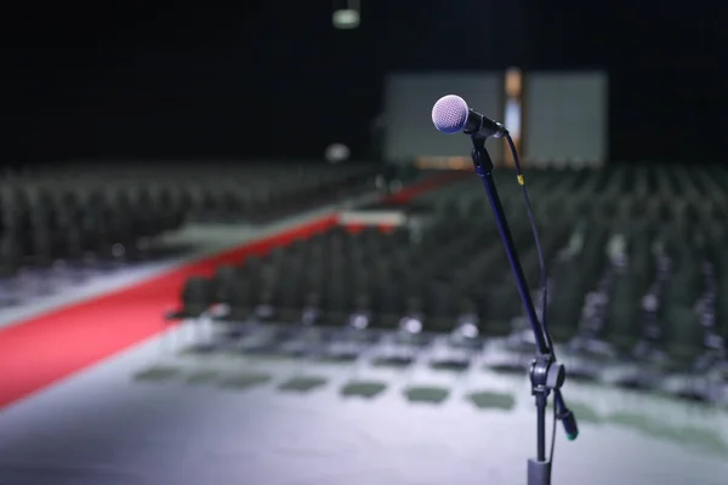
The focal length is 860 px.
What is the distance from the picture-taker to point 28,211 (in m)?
13.0

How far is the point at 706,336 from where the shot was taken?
650 centimetres

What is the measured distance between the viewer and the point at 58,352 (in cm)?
779

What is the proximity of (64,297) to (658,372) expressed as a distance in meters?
6.68

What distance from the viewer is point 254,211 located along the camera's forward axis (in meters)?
15.9

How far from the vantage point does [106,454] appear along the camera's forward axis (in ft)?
18.0

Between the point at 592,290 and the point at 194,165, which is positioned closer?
the point at 592,290

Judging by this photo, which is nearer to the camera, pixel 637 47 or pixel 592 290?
pixel 592 290

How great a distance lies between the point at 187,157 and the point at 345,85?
602cm

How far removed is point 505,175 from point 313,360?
1549 cm

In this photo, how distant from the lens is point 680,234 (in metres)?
10.8

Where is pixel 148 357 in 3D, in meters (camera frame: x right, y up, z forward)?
(-1.92, -1.02, 7.65)

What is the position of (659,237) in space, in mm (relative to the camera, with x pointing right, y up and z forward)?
(3820, 71, 11125)

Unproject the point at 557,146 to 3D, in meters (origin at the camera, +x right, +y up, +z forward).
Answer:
(6.16, 3.07, 27.39)

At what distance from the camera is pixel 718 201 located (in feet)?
44.8

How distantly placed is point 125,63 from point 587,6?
14353 mm

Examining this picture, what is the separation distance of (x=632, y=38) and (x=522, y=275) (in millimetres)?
24209

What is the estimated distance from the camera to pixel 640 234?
1068cm

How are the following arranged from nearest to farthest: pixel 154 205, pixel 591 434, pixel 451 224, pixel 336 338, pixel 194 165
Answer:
1. pixel 591 434
2. pixel 336 338
3. pixel 451 224
4. pixel 154 205
5. pixel 194 165

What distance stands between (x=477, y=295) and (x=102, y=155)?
23759 millimetres

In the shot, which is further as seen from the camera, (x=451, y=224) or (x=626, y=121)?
(x=626, y=121)

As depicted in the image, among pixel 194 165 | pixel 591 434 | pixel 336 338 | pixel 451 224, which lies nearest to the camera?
pixel 591 434

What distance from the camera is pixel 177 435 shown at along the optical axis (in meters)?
5.82
